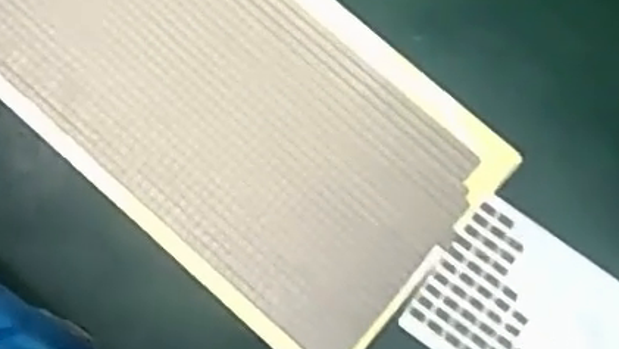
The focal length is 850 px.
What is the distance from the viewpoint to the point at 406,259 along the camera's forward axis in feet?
1.121

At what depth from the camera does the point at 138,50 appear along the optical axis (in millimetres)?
335

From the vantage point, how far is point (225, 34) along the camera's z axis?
1.112 ft

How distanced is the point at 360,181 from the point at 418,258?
0.120 feet

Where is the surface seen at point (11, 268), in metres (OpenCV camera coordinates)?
(-0.115, 0.036, 0.322)

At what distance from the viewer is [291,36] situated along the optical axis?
341 mm

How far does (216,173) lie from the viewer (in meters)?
0.334

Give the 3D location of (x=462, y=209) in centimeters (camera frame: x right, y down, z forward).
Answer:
(5.9, 1.3, 34.3)

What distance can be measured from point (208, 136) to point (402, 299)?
0.098m

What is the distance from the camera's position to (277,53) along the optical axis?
340 millimetres

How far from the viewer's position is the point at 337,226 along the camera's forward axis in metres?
0.340

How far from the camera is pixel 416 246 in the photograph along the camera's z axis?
0.342 metres

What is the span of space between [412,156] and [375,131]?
0.017m

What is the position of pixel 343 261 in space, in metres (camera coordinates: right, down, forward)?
(0.012, 0.033, 0.339)

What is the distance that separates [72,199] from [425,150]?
0.140m

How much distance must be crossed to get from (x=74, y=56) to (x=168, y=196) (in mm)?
68

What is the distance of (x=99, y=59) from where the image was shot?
333mm

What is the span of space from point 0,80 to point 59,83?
0.92 inches
